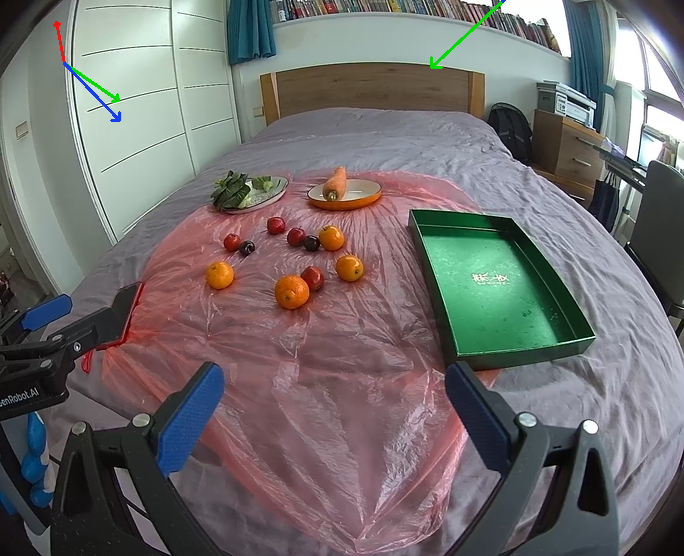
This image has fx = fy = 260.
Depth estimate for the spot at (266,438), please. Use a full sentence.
The spot at (266,438) sits 206 mm from the camera.
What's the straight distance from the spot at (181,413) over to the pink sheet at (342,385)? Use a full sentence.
The distance from the spot at (181,413) to the pink sheet at (342,385) is 192 mm.
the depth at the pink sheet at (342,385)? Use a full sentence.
The z-distance from the camera to the pink sheet at (342,385) is 244 mm.
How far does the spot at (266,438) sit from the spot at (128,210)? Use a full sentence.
The distance from the spot at (128,210) to the spot at (266,438) is 1223 mm.
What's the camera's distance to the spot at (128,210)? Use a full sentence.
The camera sees the spot at (128,210) at a depth of 901 mm.
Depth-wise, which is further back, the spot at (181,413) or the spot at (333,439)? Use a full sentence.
Ranking the spot at (181,413) and the spot at (333,439) by depth, the farther comes out as the spot at (333,439).
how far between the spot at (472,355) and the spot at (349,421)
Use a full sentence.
The Euclidean distance from the spot at (472,355) to the spot at (349,421) measures 129 mm.
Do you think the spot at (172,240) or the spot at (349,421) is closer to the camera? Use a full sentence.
Comparing the spot at (172,240) with the spot at (349,421), the nearer to the camera is the spot at (349,421).
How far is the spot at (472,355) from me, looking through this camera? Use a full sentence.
As far as I can tell, the spot at (472,355) is 219 mm from the camera.
